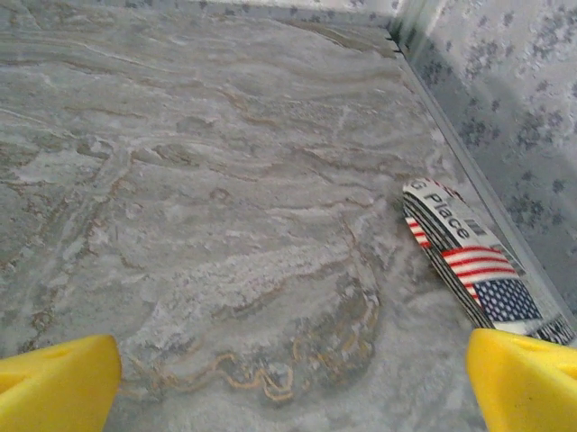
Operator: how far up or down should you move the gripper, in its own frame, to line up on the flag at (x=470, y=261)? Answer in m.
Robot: down: 0.054
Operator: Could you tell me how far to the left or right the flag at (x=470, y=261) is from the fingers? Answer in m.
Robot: right: 0.119
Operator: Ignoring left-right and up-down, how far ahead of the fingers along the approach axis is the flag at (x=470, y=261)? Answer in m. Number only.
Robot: 0.127
